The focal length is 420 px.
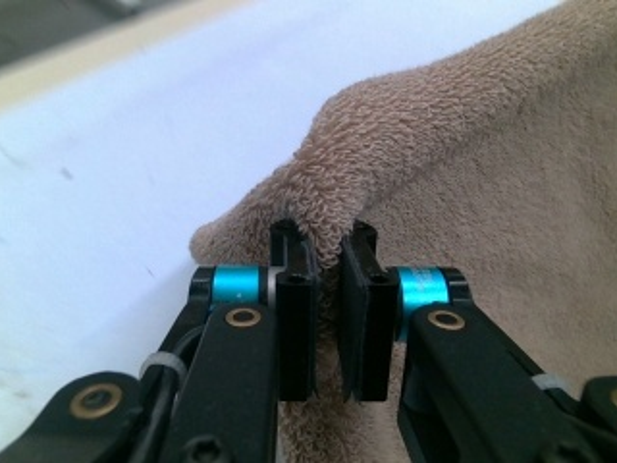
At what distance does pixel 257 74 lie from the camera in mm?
347

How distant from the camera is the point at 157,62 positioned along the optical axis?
345 millimetres

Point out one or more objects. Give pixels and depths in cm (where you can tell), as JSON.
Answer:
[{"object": "towel", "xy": [469, 193]}, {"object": "smooth white mat", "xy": [64, 215], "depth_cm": 25.0}]

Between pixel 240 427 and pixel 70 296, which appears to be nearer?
pixel 240 427

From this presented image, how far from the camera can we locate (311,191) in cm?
11.4

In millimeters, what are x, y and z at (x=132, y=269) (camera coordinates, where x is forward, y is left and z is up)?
(233, 101, -22)

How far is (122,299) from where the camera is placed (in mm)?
222

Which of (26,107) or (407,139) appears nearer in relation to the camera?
(407,139)

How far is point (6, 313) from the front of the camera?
0.211 metres

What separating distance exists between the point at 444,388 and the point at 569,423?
1.5 cm

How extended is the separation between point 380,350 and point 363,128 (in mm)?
67

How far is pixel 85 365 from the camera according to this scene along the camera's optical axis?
0.657 feet

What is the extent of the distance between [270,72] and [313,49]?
0.053m

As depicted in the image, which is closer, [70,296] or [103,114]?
[70,296]

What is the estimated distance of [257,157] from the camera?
292mm

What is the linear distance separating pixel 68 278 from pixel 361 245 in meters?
0.198

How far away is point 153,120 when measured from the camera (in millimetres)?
304

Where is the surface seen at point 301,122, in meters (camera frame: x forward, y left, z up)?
(0.317, 0.006, 0.082)
